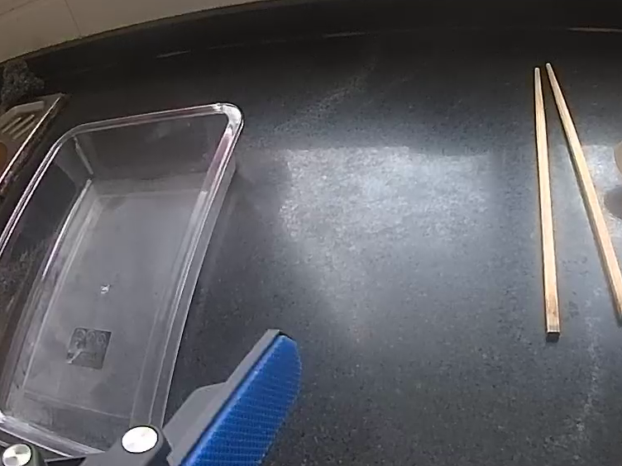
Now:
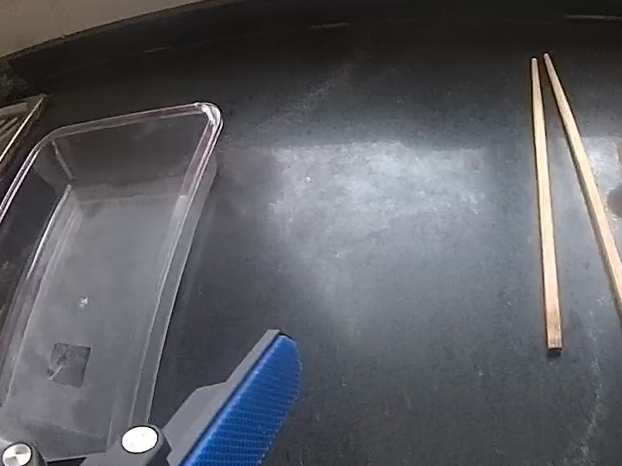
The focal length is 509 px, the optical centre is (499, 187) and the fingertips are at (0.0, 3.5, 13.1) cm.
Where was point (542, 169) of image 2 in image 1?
[544, 171]
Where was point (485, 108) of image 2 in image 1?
[493, 114]
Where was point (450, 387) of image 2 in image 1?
[456, 372]
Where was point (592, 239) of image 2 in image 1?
[590, 236]
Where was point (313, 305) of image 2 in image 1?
[328, 296]
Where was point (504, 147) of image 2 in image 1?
[509, 150]
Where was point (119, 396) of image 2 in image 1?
[140, 379]
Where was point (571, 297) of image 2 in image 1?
[569, 288]
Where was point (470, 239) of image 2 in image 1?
[478, 239]
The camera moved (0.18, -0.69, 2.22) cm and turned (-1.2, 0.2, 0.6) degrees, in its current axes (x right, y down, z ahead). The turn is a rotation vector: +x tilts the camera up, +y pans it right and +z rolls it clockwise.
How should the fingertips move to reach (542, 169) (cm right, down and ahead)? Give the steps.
In image 1: (544, 171)
Lens distortion: small
Without the rotation = (544, 171) rotated by (1.2, -0.2, -0.6) degrees = (542, 160)
Disparity in y = 160 − 169 = -9 px, too small to triangulate
Depth ≈ 32.2 cm
Right of the camera = (x − centre x) × depth ÷ focal length = (542 − 499) × 32.2 ÷ 509 = 2.7 cm
Down from the camera = (y − centre y) × depth ÷ focal length = (169 − 187) × 32.2 ÷ 509 = -1.1 cm
From the fingertips = (right, down, depth) − fingertips = (2.7, -1.1, 32.2) − (0.0, 3.5, 13.1) = (2.7, -4.6, 19.1) cm
Between the fingers? no
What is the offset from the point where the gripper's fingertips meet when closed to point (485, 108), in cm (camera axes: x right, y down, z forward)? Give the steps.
In image 1: (493, 114)
Lens distortion: small
Without the rotation = (493, 114) rotated by (1.2, -0.2, -0.6) degrees = (490, 103)
Disparity in x = 490 − 485 = 5 px, too small to triangulate
Depth ≈ 36.6 cm
Right of the camera = (x − centre x) × depth ÷ focal length = (485 − 499) × 36.6 ÷ 509 = -1.0 cm
Down from the camera = (y − centre y) × depth ÷ focal length = (108 − 187) × 36.6 ÷ 509 = -5.7 cm
From the fingertips = (right, down, depth) − fingertips = (-1.0, -5.7, 36.6) − (0.0, 3.5, 13.1) = (-1.0, -9.2, 23.5) cm
Between the fingers? no
